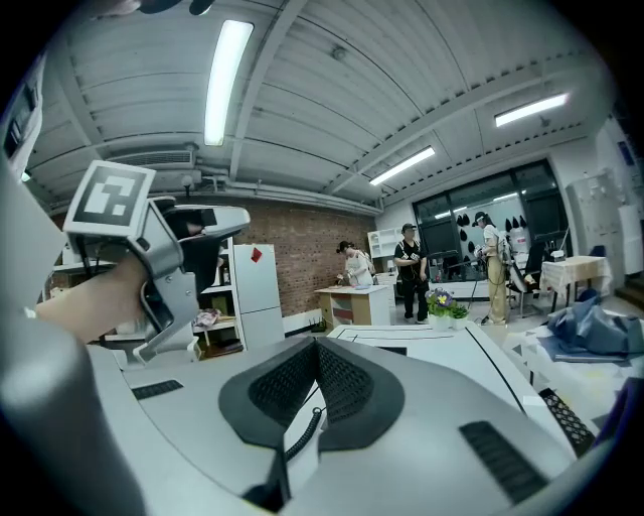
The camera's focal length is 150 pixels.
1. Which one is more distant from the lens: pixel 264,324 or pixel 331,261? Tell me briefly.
Pixel 331,261 is deeper.
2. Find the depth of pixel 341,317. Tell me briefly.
Close to 235 cm.
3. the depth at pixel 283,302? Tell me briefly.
Around 259 cm.
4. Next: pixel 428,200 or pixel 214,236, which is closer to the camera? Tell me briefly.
Pretty sure it's pixel 214,236.
